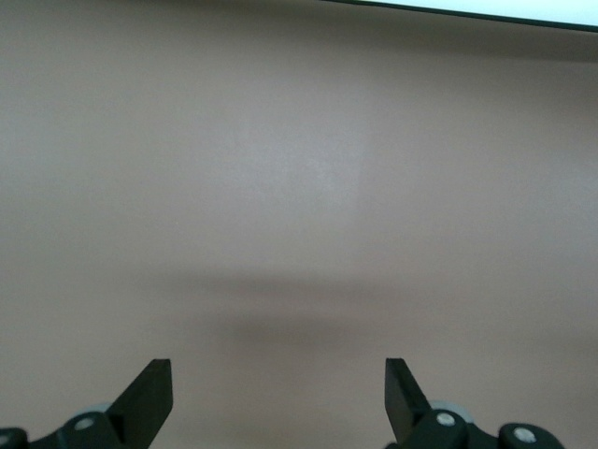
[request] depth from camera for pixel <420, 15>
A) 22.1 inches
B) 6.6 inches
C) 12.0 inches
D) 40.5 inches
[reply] A)
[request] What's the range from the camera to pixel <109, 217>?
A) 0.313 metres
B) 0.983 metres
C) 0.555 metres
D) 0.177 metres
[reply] C)
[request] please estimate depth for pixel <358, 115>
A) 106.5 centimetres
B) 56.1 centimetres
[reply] B)
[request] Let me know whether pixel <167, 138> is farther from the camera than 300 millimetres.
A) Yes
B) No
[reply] A)
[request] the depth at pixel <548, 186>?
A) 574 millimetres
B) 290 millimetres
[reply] A)
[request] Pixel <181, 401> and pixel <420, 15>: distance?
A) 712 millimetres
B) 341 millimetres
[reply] A)
